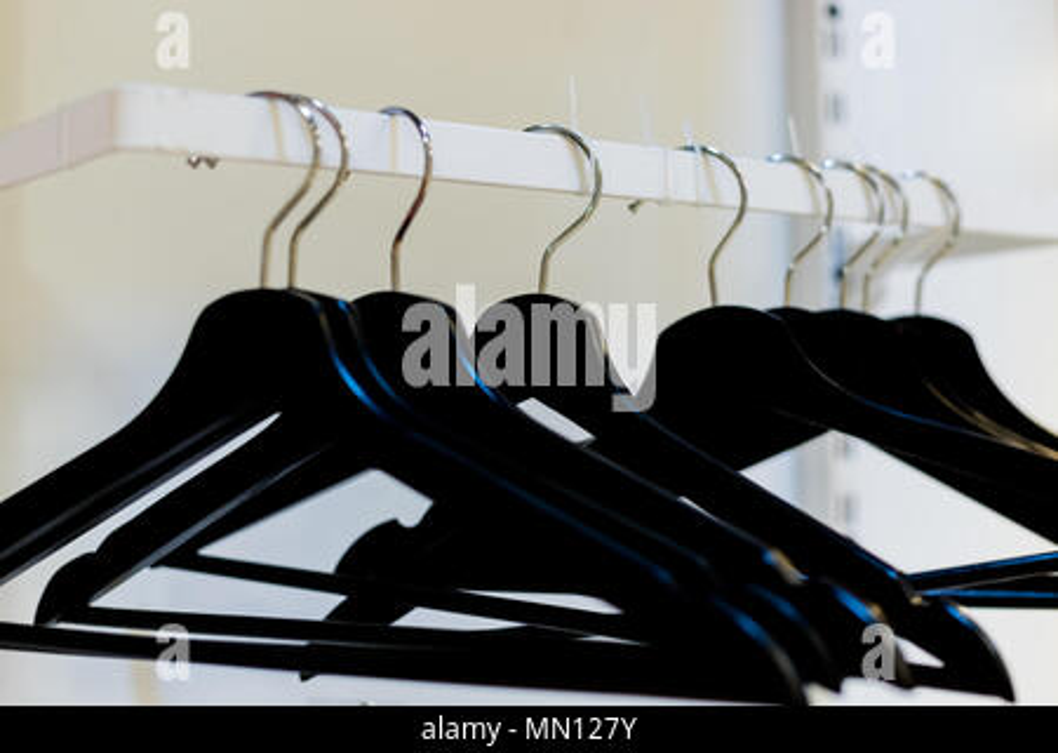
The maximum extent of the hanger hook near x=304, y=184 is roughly 9 cm.
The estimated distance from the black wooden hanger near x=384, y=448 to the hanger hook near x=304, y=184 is 15 cm.
